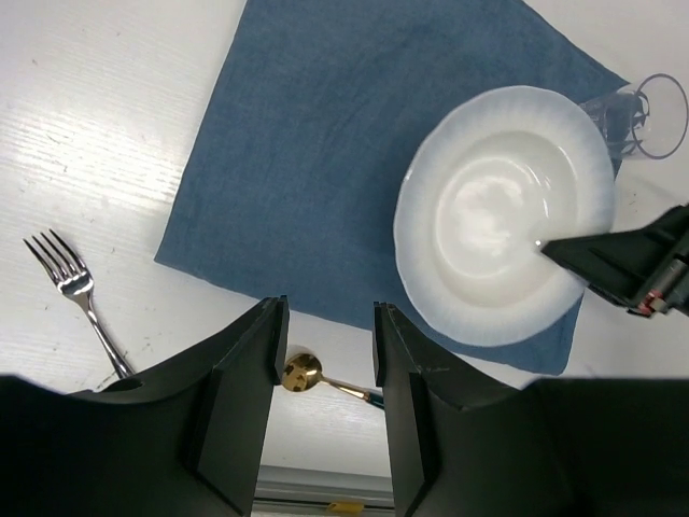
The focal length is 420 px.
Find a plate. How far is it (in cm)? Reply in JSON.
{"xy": [512, 175], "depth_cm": 34.7}
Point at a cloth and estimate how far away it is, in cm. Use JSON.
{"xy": [331, 92], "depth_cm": 38.8}
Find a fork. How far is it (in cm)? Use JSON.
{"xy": [66, 268], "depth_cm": 33.9}
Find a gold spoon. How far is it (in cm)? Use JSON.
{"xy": [303, 372], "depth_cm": 40.7}
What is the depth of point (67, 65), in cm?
32.3
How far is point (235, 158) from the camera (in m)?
0.368
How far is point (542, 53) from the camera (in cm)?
46.0
